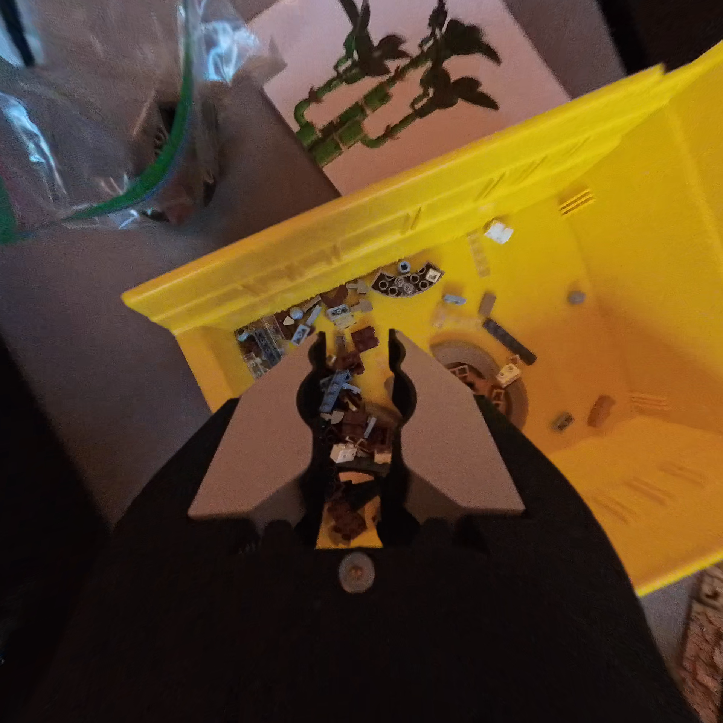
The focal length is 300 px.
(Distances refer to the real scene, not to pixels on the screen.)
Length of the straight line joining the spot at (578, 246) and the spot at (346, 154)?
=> 186 mm
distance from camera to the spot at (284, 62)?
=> 215 mm
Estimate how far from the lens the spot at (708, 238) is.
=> 158 mm
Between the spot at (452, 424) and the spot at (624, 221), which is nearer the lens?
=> The spot at (452, 424)
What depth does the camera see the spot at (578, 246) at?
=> 229 mm
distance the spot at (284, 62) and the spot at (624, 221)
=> 254 mm
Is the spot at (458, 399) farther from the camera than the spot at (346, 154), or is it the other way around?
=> The spot at (346, 154)
